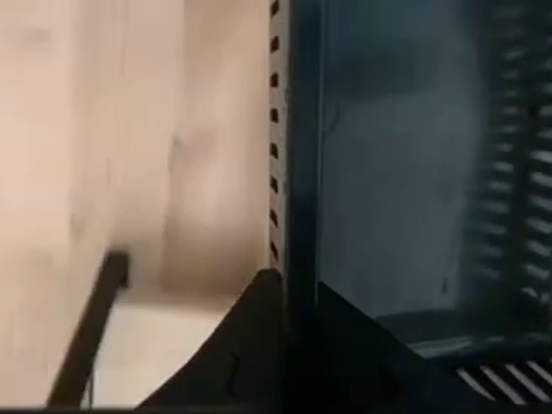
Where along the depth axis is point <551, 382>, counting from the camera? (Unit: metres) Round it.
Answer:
0.22 m
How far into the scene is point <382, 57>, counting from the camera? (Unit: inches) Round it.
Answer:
9 in
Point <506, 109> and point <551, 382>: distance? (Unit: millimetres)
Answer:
109 mm
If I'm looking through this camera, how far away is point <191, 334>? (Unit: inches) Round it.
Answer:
10 in
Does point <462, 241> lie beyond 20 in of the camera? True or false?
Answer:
false
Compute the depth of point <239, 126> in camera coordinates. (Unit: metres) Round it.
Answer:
0.25 m
